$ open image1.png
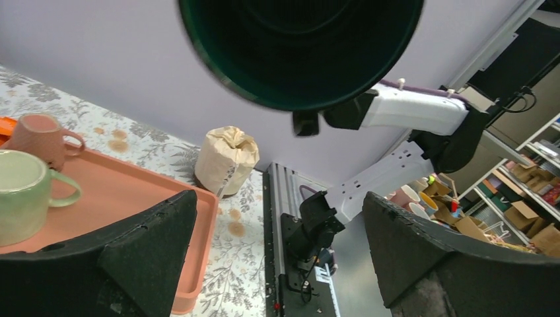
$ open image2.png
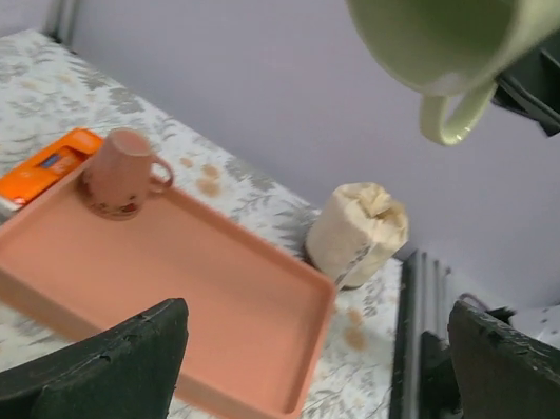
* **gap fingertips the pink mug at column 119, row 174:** 15.8 in
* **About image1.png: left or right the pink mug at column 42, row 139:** left
